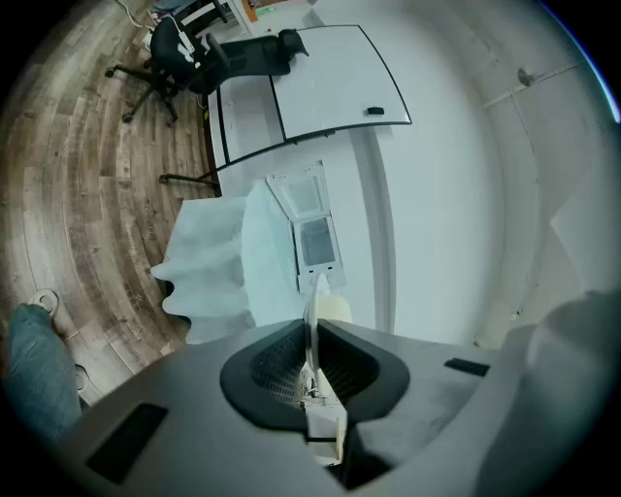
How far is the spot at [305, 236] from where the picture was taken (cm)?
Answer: 91.9 centimeters
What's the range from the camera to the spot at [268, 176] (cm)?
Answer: 58.1 centimeters
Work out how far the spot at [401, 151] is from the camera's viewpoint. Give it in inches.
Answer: 35.3 inches
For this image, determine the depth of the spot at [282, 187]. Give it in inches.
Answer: 25.0 inches
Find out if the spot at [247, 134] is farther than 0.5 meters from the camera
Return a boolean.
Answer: True
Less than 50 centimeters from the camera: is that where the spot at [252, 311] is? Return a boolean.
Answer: True
